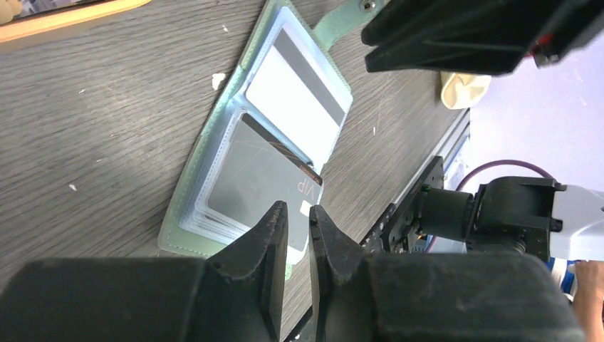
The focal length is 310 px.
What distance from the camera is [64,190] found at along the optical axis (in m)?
0.115

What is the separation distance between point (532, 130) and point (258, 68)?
60.2 cm

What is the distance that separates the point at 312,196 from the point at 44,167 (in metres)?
0.144

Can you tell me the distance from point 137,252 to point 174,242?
0.017m

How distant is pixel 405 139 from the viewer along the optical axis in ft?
1.218

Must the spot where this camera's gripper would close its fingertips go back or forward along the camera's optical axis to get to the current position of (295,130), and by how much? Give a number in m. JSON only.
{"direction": "forward", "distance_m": 0.044}

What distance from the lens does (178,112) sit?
0.147 meters

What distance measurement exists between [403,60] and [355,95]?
0.091 metres

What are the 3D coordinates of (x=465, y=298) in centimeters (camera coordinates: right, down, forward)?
(1.7, 1.3, 3.1)

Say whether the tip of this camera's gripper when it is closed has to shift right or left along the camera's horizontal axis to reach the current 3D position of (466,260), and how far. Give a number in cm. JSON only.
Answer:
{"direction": "right", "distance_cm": 2.1}

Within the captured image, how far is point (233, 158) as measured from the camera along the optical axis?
15.7cm

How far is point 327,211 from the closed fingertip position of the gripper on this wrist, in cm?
11.2

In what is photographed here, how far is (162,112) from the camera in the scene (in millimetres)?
141

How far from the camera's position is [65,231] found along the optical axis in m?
0.117

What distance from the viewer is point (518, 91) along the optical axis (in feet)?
1.787

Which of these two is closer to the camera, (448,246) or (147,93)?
(147,93)

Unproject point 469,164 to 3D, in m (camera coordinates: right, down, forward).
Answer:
(0.365, -0.018, 0.666)

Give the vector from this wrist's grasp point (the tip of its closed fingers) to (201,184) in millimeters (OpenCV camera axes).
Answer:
(-45, -12, -6)

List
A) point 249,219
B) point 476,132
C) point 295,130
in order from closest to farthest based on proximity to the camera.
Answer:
point 249,219, point 295,130, point 476,132

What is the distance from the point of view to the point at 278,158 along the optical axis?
0.183m

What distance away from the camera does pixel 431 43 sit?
16.4 cm

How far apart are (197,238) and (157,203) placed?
2.6 centimetres

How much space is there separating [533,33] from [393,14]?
2.62 inches

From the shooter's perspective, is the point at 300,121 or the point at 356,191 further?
the point at 356,191

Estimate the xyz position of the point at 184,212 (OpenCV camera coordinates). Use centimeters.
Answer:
(-5.4, 1.8, 14.2)

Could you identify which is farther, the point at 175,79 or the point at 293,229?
the point at 293,229

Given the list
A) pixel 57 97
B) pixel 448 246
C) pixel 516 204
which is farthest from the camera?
pixel 448 246
